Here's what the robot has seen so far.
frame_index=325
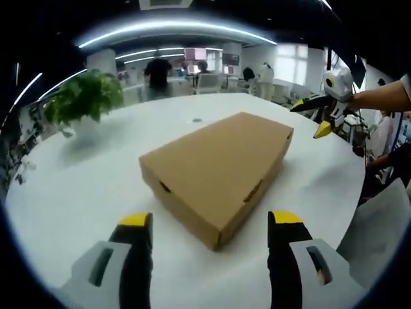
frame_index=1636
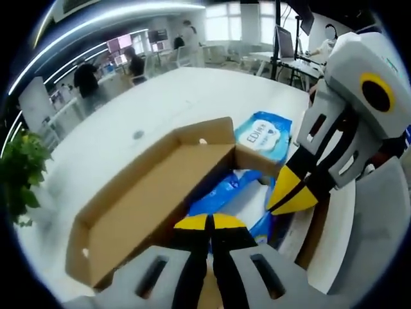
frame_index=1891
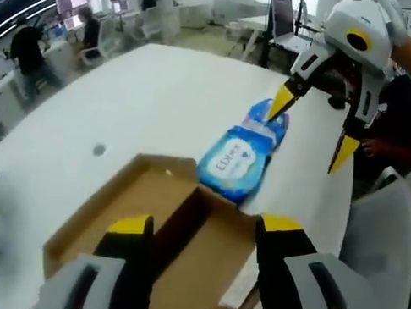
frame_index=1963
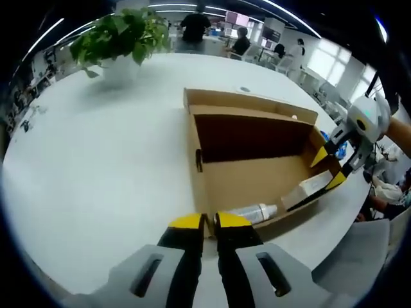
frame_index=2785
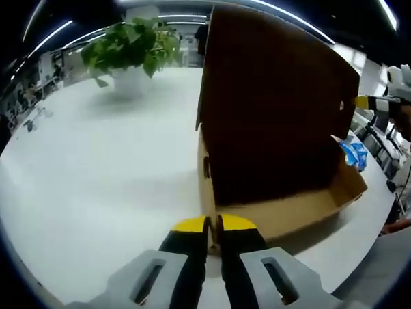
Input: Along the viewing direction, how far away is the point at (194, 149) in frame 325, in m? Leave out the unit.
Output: 0.204
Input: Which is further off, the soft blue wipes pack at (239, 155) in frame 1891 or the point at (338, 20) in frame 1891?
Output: soft blue wipes pack at (239, 155) in frame 1891
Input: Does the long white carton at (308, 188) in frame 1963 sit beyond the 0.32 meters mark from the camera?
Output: No
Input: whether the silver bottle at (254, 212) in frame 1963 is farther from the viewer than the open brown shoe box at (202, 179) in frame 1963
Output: Yes
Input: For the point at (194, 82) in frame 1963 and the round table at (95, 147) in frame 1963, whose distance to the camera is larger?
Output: point at (194, 82) in frame 1963
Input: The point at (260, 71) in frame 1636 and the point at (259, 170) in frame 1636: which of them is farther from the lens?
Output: point at (260, 71) in frame 1636
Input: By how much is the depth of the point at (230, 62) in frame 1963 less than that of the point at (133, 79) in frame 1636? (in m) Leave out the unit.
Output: 1.055
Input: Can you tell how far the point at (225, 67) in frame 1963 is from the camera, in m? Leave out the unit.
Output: 0.641
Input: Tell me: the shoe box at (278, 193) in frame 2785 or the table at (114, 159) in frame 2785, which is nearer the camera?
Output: shoe box
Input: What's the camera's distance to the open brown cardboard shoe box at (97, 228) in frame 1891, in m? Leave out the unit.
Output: 0.265
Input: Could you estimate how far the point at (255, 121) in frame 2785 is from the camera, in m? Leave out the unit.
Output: 0.198
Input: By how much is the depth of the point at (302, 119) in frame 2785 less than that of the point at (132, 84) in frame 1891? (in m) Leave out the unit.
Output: 0.404
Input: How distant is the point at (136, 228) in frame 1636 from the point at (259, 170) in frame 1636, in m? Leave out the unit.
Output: 0.173
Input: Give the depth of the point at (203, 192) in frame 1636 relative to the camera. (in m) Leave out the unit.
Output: 0.157
